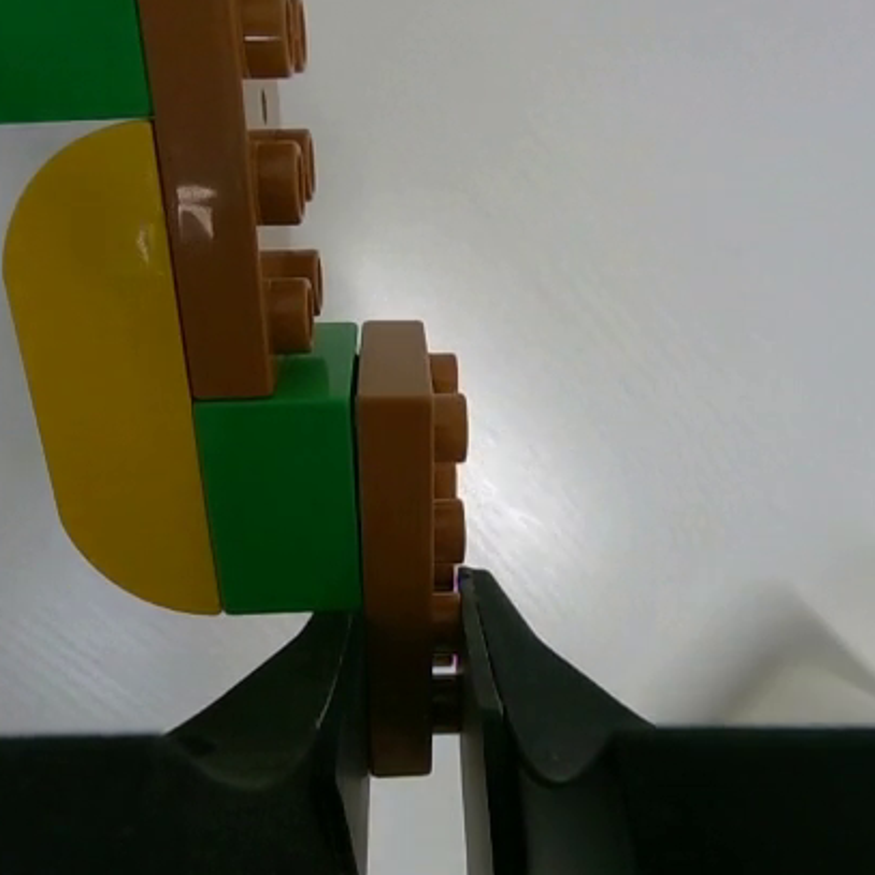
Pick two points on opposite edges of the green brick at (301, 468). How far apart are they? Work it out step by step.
Actual span ~ 1.9 cm
Edge pixels: (204, 470), (354, 467)
Span in pixels = sqrt((354 - 204)**2 + (470 - 467)**2) = 150 px
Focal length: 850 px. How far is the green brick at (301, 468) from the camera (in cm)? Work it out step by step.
Depth = focal length * actual span / span in pixels = 850 * 1.9 / 150 = 10.8 cm
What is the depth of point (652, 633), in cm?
27.2
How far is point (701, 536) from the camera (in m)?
0.27
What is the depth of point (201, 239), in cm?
9.5
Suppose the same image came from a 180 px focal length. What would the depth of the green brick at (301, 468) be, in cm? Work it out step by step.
Depth = focal length * actual span / span in pixels = 180 * 1.9 / 150 = 2.3 cm
